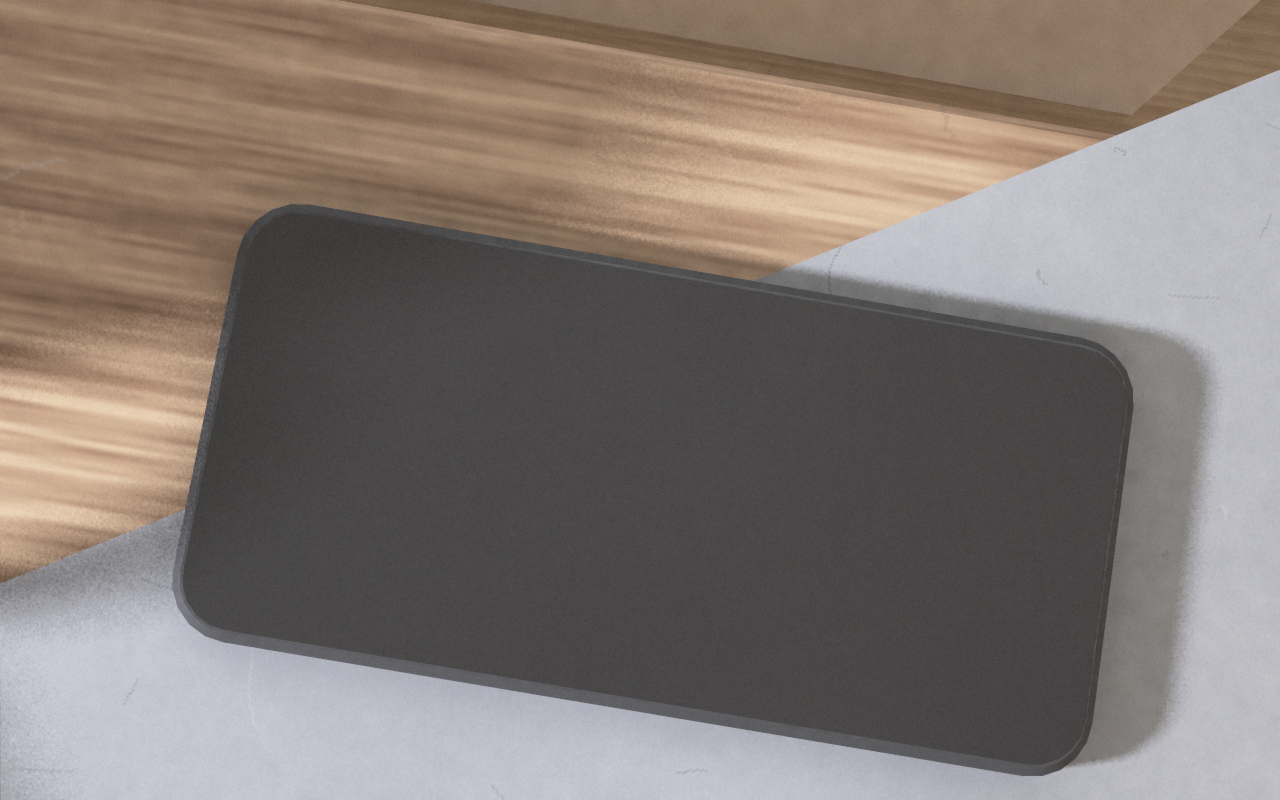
The phone at pixel x=657, y=491 is how far from the point at x=1040, y=79? Roughly is fine.

705 mm

The point at x=965, y=598 is how far from the point at x=288, y=82? Roughly is fine.

141 mm

The point at x=412, y=490 is how far from the point at x=640, y=469? Roughly is fine.

36 mm

The point at x=1078, y=548 is how far from the point at x=926, y=725? Roughly is fine.

38 mm

